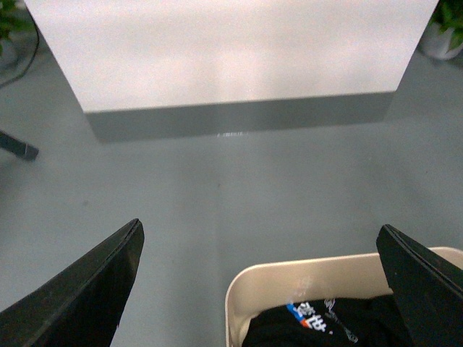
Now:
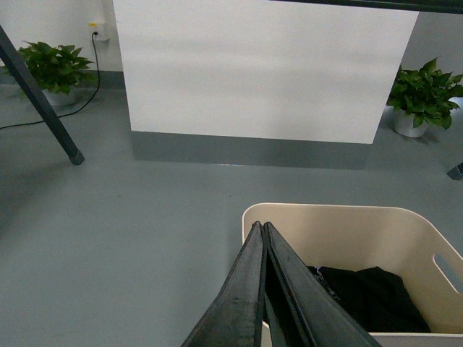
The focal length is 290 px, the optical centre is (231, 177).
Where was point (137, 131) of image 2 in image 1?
[91, 113]
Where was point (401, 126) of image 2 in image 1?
[429, 46]
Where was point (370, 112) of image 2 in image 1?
[398, 50]
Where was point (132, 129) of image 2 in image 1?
[84, 109]
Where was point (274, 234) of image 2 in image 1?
on the gripper
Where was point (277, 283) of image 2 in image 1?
on the gripper
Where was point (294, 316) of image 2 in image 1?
on the gripper
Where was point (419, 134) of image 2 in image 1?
[454, 54]
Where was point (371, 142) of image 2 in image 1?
[395, 88]
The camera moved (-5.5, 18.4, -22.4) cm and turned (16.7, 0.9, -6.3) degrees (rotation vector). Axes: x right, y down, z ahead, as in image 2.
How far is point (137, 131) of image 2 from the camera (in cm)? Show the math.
In image 1: (91, 113)
Lens distortion: small
With the camera's turn undone = (91, 113) rotated by (-16.7, -0.9, 6.3) degrees = (93, 183)
Disparity in y = 183 - 131 = 52 px
Pixels from centre = 183 - 177 = 6 px
Depth = (focal length × move down - pixels from centre × move ahead) / disparity = (290 × 18.4 - 6 × (-22.4)) / 52 = (5336 - (-134.4)) / 52 = 5470.4 / 52 = 105.2 cm
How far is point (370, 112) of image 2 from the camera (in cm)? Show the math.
In image 1: (398, 50)
Lens distortion: small
With the camera's turn undone = (398, 50) rotated by (-16.7, -0.9, 6.3) degrees = (388, 159)
Disparity in y = 159 - 112 = 47 px
Pixels from centre = 159 - 177 = -18 px
Depth = (focal length × move down - pixels from centre × move ahead) / disparity = (290 × 18.4 - (-18) × (-22.4)) / 47 = (5336 - 403.2) / 47 = 4932.8 / 47 = 105.0 cm
